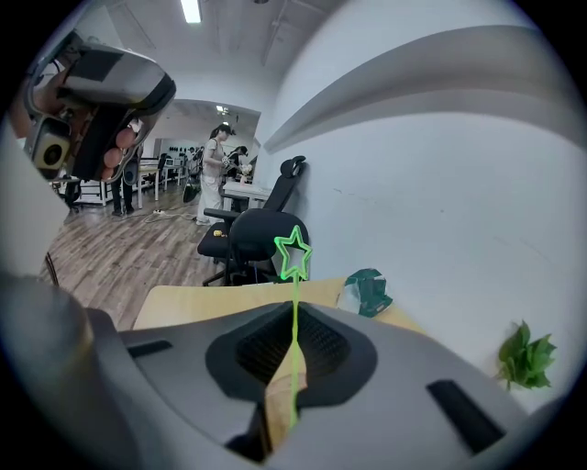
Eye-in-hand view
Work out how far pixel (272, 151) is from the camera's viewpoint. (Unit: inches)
Maybe 85.1 in.
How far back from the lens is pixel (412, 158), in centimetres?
32.4 cm from the camera.
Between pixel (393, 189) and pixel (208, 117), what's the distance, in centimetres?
That's roughly 610.1 cm.
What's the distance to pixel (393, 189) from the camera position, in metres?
Around 0.393 m.
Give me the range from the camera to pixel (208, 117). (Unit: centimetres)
Maybe 357.5 cm.
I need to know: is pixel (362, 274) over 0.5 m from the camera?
no
